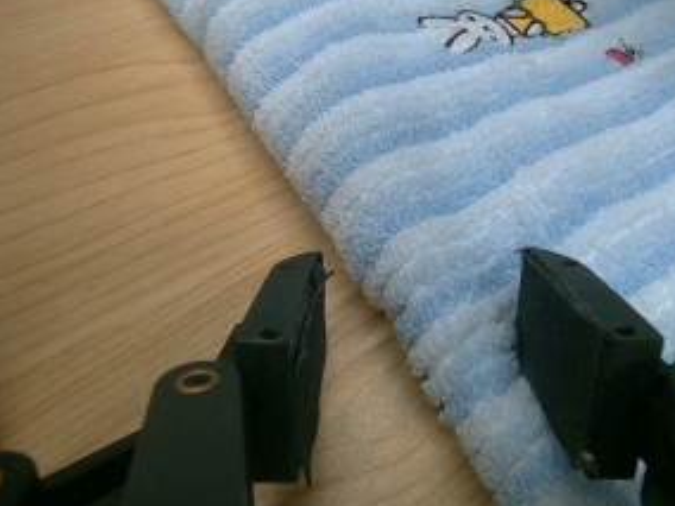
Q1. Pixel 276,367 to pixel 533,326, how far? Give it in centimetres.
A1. approx. 4.4 cm

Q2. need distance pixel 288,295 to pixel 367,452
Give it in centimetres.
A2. approx. 4.0 cm

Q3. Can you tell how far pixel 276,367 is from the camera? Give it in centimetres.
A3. approx. 7.0 cm

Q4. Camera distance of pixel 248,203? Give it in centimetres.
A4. approx. 13.5 cm

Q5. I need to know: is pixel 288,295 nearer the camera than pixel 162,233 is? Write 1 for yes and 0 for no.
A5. 1

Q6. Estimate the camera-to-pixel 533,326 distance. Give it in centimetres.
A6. approx. 8.5 cm

